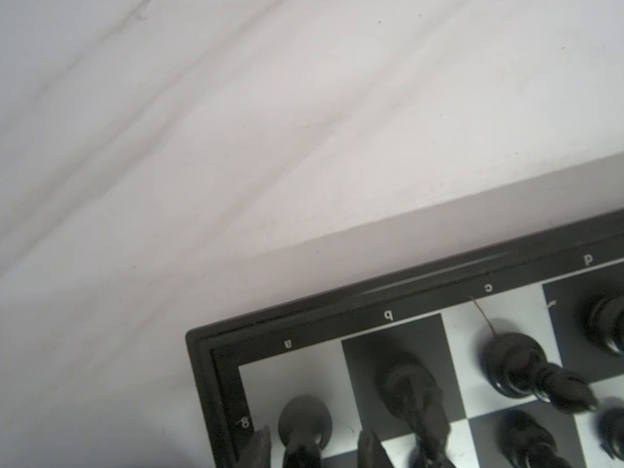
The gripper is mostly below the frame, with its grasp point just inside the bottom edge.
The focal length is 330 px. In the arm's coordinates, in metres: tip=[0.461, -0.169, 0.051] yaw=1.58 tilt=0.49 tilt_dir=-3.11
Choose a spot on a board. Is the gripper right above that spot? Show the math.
Board: at (308, 346)
Spot straight below the gripper: (312, 443)
Gap right in the picture: about -0.002 m
Gap up in the picture: about 0.024 m
Picture right, in the arm's axes = (cos(yaw), sin(yaw)) = (cos(1.58), sin(1.58)) = (-0.009, 1.000)
Picture up, in the arm's axes = (-sin(yaw), cos(yaw)) = (-1.000, -0.009)
Move = gap right * picture right + gap up * picture up = -0.002 * (-0.009, 1.000) + 0.024 * (-1.000, -0.009) = (-0.024, -0.002) m
Target = tip + move = (0.461, -0.169) + (-0.024, -0.002) = (0.437, -0.171) m
Length of the move = sqrt((-0.024)^2 + (-0.002)^2) = 0.024 m
Lined up (within 0.02 m)? 0.024 >= 0.02, so no
